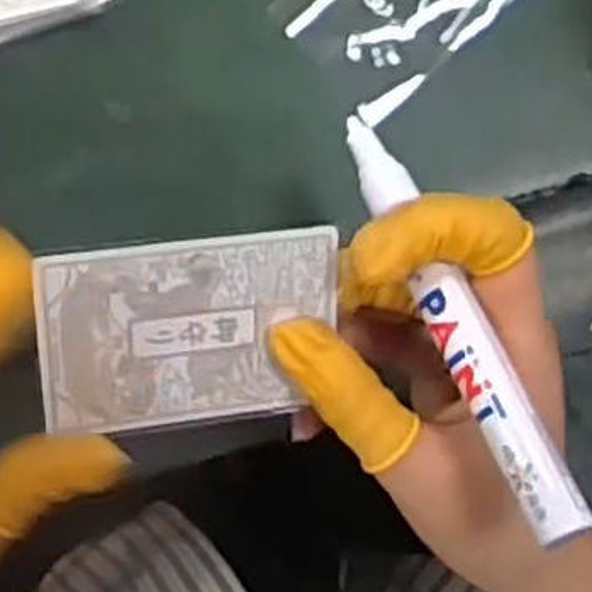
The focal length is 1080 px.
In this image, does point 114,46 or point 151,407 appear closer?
point 151,407

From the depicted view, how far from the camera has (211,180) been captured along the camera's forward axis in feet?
1.281

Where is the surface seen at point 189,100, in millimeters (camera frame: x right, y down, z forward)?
(-39, -70, 392)

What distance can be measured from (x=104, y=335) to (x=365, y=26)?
0.550 feet

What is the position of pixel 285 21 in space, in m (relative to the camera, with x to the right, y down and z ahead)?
(-0.004, -0.098, 0.394)

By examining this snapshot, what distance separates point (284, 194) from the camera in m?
0.392

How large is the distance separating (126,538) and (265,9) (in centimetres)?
27.8

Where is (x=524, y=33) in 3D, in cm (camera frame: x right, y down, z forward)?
(8.1, -9.3, 39.9)

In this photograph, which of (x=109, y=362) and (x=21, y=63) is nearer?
(x=109, y=362)

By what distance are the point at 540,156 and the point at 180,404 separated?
16.9 centimetres

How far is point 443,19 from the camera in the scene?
398 millimetres

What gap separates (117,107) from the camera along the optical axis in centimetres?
39.0

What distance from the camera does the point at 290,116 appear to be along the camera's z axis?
393mm

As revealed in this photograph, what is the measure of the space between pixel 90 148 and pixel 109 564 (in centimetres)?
23.7

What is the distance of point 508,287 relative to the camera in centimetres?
29.8

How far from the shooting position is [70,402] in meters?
0.296

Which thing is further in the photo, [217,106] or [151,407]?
[217,106]

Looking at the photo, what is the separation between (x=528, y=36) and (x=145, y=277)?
7.28 inches

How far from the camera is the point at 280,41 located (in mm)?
393

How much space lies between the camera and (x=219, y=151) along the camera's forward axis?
1.282 feet
